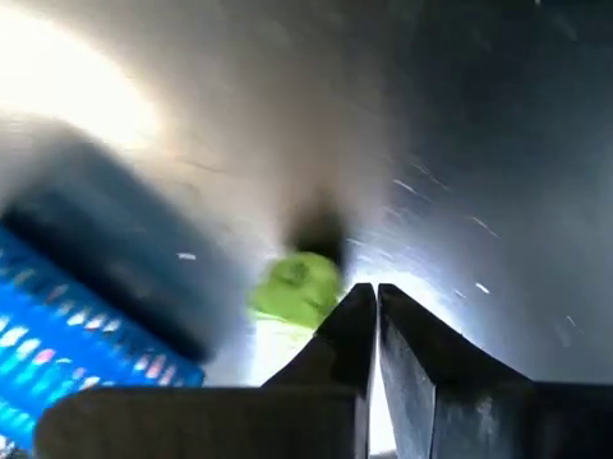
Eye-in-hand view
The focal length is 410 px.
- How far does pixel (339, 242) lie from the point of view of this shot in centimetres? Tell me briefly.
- The range from the camera to pixel (339, 242) is 12.0 centimeters.
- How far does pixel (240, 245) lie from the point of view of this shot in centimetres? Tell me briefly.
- The range from the camera to pixel (240, 245) is 13.8 centimeters.
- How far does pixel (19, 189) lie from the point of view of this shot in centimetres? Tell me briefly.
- The range from the camera to pixel (19, 189) is 16.4 centimeters.
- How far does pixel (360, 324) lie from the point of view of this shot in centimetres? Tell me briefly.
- The range from the camera to pixel (360, 324) is 7.9 centimeters.
